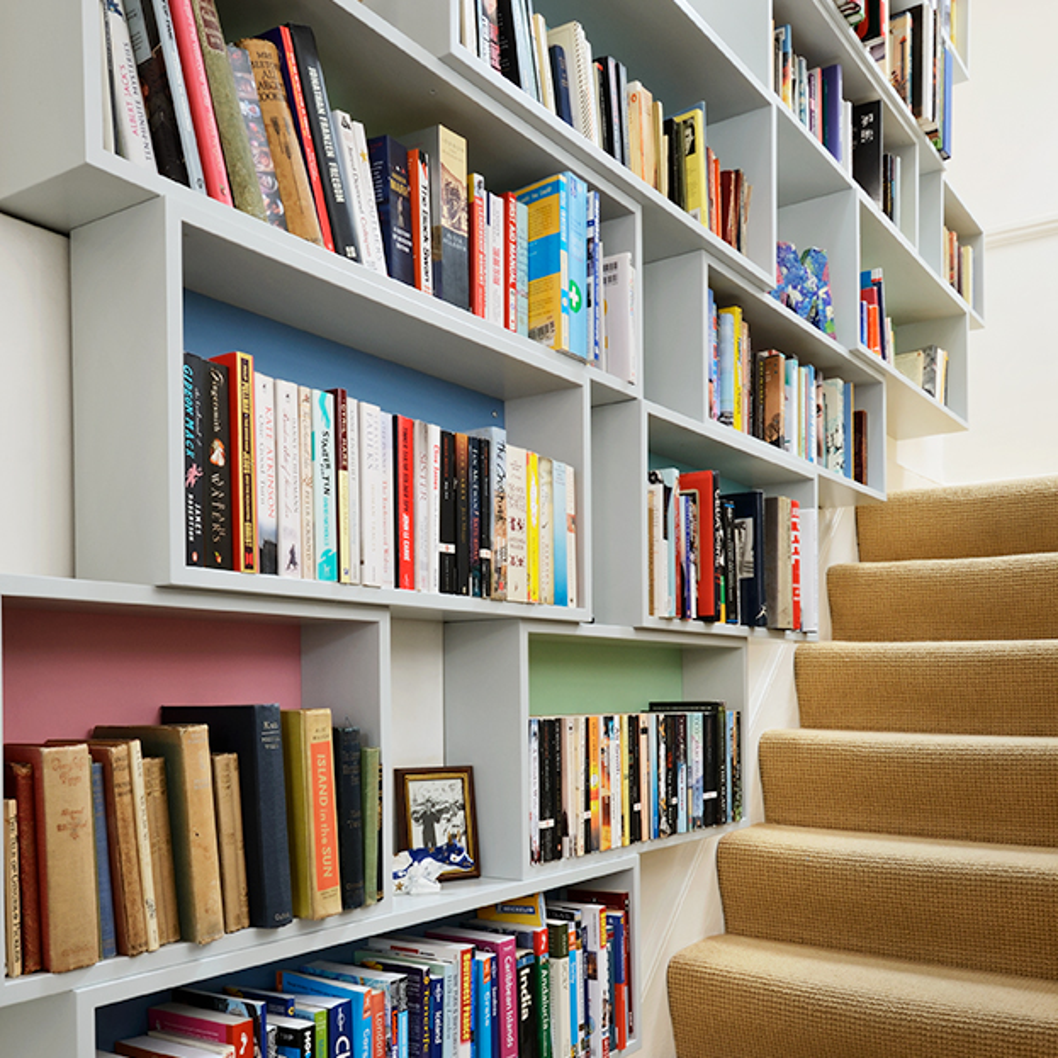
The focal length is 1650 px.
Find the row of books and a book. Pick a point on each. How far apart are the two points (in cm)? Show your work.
Row of books: at (367, 495), depth: about 176.5 cm
Book: at (253, 797), depth: about 161.5 cm
Difference across the image: about 31.3 cm
Depth difference = 176.5 - 161.5 = 15.0 cm
Distance = sqrt(difference across the image^2 + depth difference^2) = sqrt(31.3^2 + 15.0^2) = 34.7 cm
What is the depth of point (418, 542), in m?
1.842
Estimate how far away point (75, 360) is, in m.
1.637
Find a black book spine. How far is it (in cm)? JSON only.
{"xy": [325, 141], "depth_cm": 174.6}
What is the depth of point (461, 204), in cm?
193.4
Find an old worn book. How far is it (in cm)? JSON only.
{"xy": [187, 821], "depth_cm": 155.5}
